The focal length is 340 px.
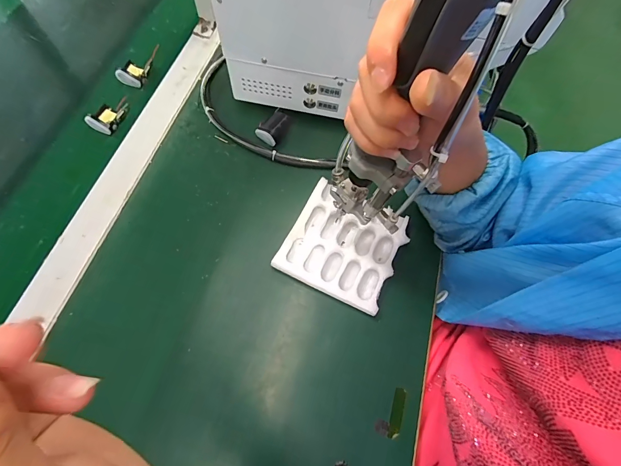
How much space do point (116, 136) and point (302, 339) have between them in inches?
15.35

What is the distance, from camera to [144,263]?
0.40m

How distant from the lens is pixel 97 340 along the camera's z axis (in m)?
0.34

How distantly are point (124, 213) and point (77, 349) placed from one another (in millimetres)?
171

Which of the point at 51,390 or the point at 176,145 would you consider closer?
the point at 51,390

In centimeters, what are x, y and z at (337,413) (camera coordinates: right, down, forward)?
(2.7, 18.4, 34.4)

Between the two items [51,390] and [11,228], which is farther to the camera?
[11,228]

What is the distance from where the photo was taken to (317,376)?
35.9cm

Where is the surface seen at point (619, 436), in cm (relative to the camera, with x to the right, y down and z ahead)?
(17.5, 11.5, 19.0)

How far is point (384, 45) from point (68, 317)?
1.319 ft

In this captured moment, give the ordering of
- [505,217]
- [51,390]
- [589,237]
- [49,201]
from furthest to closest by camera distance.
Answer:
[49,201] → [505,217] → [589,237] → [51,390]

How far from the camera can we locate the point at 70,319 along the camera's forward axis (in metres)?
0.36

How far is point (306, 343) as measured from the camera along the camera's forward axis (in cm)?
37.1

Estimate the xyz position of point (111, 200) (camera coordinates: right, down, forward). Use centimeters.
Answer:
(-25.6, -4.2, 43.2)

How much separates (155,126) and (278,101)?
180mm

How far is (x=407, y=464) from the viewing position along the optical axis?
32.7cm

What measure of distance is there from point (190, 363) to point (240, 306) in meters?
0.08

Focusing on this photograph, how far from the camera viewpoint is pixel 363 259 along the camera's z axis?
1.286 ft

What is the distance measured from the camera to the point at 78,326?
351mm

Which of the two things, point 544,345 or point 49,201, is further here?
point 49,201

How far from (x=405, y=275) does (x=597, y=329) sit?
0.20 meters

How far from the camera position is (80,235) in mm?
407

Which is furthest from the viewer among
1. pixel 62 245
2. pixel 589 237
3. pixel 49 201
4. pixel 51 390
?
pixel 49 201
